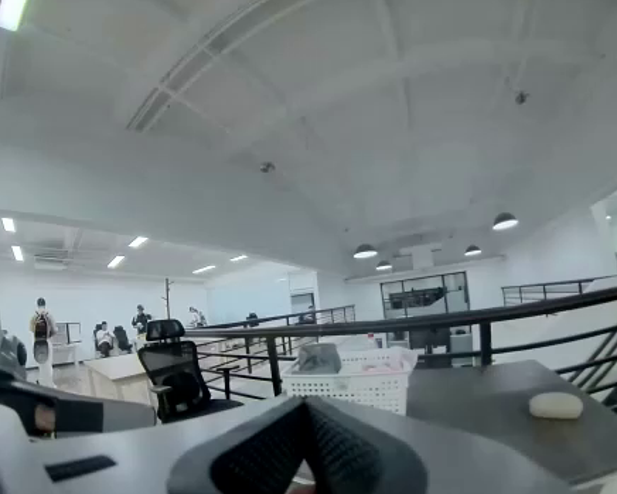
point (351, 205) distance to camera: 5.07 m
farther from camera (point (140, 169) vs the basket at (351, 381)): point (140, 169)
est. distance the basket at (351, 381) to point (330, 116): 3.40 m
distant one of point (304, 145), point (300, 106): point (304, 145)
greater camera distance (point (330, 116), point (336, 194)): point (336, 194)
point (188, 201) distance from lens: 2.74 m
